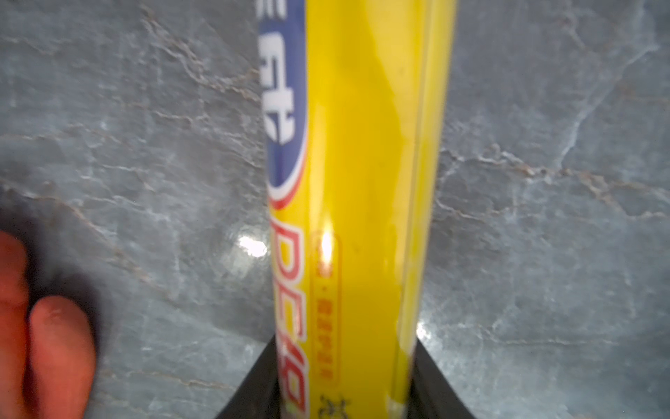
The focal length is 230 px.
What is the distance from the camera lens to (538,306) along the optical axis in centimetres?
9.3

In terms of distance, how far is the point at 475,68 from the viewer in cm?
7.2

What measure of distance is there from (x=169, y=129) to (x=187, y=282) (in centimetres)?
5.2

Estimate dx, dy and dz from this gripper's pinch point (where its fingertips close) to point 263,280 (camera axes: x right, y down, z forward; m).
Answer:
(-0.028, -0.024, -0.006)

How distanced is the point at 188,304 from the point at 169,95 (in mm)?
71

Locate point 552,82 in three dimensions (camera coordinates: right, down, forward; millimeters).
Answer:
(67, -36, 73)

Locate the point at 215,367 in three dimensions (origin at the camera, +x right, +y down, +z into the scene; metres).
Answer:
(-0.052, 0.065, 0.100)

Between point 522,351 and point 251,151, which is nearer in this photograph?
point 251,151

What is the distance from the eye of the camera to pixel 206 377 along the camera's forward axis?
0.102 m

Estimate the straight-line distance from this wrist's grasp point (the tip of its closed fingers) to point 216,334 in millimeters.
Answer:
49

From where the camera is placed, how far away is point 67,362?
0.088m

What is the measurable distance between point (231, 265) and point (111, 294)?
5.0 cm

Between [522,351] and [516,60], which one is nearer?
[516,60]

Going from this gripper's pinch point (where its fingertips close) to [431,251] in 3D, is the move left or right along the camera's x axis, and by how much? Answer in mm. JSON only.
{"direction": "right", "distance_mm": 35}

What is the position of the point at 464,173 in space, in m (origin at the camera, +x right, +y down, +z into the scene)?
(0.044, -0.010, 0.080)

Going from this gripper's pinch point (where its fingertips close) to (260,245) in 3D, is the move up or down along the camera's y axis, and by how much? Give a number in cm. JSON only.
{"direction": "up", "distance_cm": 3.7}

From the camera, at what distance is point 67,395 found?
0.095 m

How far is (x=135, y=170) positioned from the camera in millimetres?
79

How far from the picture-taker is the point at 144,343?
97mm

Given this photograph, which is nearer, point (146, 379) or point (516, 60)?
point (516, 60)

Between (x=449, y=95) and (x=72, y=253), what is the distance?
0.468ft

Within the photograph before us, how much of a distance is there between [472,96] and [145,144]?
106mm

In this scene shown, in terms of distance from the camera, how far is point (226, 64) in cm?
7.1

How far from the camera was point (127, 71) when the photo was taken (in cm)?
7.1
